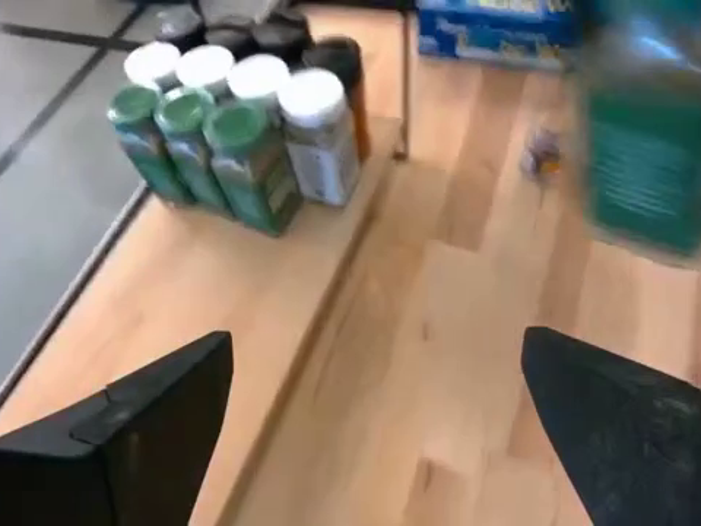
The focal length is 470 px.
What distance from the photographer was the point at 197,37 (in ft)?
1.26

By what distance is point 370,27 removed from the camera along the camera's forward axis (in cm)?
60.5

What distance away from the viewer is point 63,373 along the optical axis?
13.95 inches

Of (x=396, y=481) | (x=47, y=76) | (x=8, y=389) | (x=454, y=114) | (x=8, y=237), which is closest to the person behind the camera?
(x=396, y=481)

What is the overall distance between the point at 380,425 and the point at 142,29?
7.517 feet

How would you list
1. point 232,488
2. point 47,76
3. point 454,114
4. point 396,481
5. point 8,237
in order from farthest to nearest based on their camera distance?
point 47,76 → point 8,237 → point 454,114 → point 396,481 → point 232,488

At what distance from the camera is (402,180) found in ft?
1.55

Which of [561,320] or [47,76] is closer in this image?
[561,320]

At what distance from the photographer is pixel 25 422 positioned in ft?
1.10

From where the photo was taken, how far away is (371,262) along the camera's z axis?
0.43 meters

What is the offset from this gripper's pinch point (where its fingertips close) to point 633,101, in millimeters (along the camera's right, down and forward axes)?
(72, -64, 22)

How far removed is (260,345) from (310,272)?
70mm

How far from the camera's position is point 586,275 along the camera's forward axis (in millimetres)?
401

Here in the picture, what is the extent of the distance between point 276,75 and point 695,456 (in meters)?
0.33

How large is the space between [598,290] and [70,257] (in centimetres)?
152.0

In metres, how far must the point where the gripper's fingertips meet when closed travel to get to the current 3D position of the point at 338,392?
0.27

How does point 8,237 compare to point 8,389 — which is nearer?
point 8,389

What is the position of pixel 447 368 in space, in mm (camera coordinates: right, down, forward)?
(75, 83, 372)

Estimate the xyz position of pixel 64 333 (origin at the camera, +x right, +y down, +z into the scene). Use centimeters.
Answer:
(-23.3, 5.8, 37.3)

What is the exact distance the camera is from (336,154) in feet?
1.14

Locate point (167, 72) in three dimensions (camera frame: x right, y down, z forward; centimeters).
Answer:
(-14.1, -14.7, 35.7)

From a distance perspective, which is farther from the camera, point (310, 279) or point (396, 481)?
point (310, 279)

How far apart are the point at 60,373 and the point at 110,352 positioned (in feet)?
0.13

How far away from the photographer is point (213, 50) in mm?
362

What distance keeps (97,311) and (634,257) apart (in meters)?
0.45

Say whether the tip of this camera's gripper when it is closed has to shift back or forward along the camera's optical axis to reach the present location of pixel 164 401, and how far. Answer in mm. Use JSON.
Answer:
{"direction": "back", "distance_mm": 38}

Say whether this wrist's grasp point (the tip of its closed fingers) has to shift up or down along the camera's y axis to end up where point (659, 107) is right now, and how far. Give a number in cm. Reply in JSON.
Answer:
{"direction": "up", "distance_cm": 6.2}
